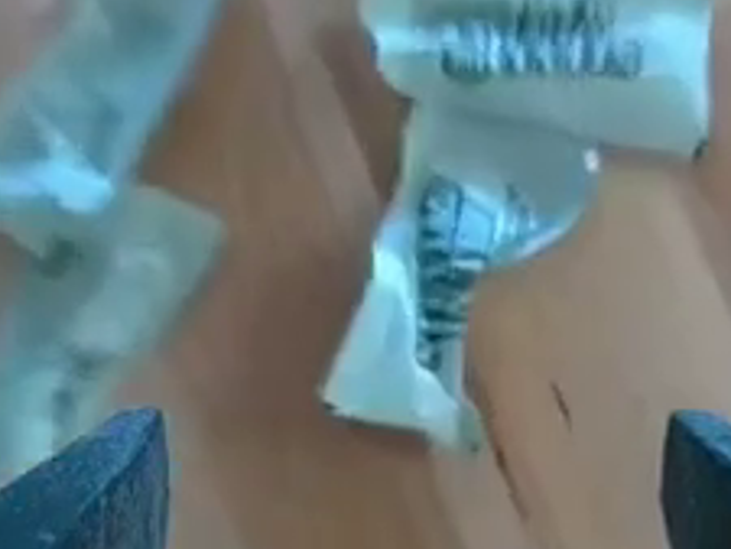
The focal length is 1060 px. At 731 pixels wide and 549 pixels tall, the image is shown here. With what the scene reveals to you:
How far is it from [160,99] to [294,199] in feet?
0.091

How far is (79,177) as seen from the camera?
0.169 m

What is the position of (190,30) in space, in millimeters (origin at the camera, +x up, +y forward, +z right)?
(41, 174, -29)

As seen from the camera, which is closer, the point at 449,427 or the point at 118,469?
the point at 118,469

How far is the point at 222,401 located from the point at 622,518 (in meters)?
0.068

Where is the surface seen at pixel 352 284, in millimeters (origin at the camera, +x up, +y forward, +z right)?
(-2, 178, -2)

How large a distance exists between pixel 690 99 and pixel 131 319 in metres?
0.100

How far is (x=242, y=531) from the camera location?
0.172 metres

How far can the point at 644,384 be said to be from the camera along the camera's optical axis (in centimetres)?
17.7

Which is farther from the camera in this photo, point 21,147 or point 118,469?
point 21,147

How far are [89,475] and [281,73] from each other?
107 millimetres

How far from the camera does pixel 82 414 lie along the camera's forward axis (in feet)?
0.555

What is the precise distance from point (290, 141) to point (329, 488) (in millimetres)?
59

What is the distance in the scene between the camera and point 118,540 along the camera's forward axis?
0.086 m

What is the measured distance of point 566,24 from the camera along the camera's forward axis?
0.586ft

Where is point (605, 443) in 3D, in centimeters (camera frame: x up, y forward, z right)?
(-2.8, 17.6, 4.0)

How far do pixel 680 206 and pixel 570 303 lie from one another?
0.025m

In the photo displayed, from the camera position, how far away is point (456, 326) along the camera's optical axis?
0.551 ft

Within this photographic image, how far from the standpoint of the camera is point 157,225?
0.170m

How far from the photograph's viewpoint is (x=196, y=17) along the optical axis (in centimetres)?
17.5

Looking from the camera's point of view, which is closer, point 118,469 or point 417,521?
point 118,469
